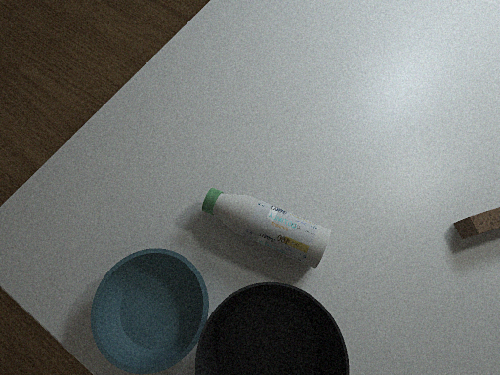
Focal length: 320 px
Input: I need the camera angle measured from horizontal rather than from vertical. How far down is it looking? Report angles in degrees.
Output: approximately 70 deg
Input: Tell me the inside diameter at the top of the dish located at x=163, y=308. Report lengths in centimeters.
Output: approximately 11.2 centimeters
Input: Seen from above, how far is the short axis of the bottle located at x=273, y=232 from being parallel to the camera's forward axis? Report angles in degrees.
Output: approximately 24 deg
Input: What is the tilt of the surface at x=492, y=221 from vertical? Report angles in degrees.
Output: approximately 90 deg
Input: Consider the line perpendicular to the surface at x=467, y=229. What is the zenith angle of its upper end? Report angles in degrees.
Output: approximately 90 deg
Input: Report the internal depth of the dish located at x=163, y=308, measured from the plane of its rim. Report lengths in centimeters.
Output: approximately 2.8 centimeters
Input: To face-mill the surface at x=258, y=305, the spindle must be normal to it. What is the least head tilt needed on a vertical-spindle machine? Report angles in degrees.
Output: approximately 0 deg
